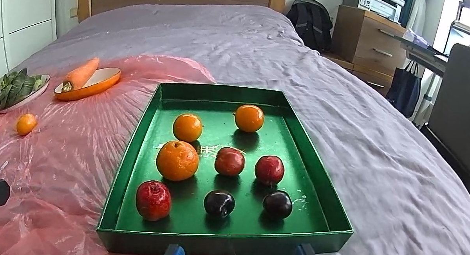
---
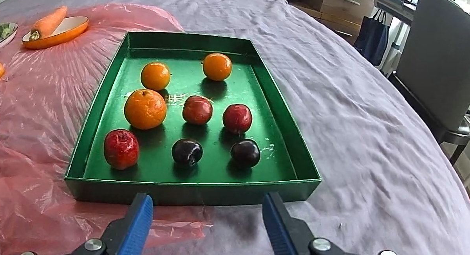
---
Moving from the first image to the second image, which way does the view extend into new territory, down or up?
Down

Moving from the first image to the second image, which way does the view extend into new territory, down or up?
Down

